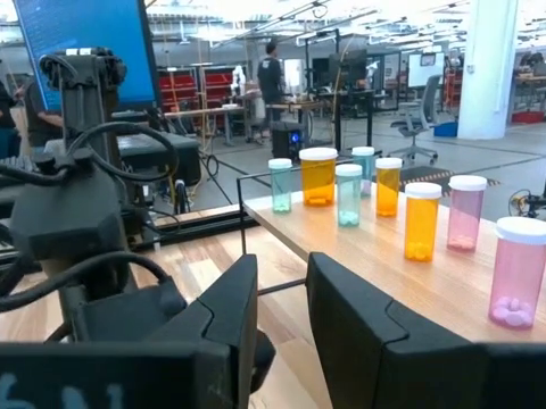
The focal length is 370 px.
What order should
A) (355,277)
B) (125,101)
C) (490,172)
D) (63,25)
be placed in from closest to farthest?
(355,277) → (125,101) → (63,25) → (490,172)

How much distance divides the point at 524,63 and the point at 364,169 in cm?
574.8

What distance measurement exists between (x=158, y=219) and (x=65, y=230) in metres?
0.652

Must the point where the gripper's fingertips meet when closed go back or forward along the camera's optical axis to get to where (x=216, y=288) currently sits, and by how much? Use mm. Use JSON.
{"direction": "back", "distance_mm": 31}

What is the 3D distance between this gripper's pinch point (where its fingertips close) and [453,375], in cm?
6.7

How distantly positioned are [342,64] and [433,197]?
186.67 inches

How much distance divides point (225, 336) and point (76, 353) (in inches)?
1.22

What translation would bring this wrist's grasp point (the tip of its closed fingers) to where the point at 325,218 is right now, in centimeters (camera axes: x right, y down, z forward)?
(5.5, -0.3, 31.1)

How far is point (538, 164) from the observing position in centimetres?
405.1

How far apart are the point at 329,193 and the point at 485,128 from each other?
5.272 metres

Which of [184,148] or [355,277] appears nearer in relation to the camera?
[355,277]

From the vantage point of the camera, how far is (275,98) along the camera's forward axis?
490.6cm

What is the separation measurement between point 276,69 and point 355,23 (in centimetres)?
121.3

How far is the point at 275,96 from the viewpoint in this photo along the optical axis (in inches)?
192.69

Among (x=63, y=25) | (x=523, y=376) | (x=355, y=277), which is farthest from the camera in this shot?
(x=63, y=25)

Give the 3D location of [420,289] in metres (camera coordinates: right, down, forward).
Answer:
(0.106, 0.061, 0.272)

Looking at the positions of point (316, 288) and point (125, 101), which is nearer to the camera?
point (316, 288)

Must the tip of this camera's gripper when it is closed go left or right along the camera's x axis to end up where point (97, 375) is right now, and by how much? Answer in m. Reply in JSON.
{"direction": "left", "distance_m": 0.019}

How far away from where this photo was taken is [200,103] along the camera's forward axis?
4.857 m

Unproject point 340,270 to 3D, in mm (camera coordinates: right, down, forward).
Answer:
(16, 16, 92)

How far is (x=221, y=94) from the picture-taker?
4.935 meters

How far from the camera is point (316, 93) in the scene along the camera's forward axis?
190.41 inches

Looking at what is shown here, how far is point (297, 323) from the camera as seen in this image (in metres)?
0.479

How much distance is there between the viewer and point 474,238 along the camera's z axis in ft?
1.071

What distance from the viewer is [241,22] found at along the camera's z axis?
4738 mm

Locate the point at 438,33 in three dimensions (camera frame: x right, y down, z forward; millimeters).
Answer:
(2202, -2292, 5060)
